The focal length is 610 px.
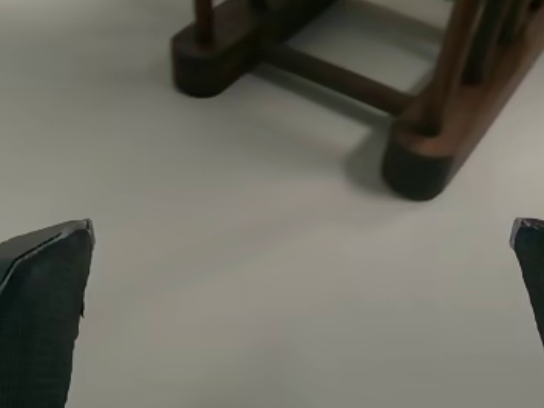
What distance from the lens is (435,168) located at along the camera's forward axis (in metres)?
0.196

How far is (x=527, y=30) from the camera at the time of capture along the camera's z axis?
25.1cm

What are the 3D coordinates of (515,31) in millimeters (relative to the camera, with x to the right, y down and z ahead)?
(96, -68, 239)

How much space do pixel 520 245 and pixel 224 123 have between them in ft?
0.474

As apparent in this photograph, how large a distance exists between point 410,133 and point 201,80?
0.275ft

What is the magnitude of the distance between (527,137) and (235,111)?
0.367 feet

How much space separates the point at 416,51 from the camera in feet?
0.885

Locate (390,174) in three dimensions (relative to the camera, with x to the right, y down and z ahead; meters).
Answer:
(0.039, -0.010, 0.204)

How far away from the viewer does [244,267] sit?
0.180 metres

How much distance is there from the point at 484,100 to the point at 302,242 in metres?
0.087

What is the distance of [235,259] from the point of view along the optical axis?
0.597 feet

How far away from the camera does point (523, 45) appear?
0.801 ft

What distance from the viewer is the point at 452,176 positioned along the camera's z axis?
211mm

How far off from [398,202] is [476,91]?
0.174ft

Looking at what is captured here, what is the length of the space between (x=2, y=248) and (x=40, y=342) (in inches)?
0.53

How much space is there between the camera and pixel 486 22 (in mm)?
206

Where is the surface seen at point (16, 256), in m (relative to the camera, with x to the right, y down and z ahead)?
(-0.032, 0.007, 0.075)

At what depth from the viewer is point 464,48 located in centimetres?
17.8
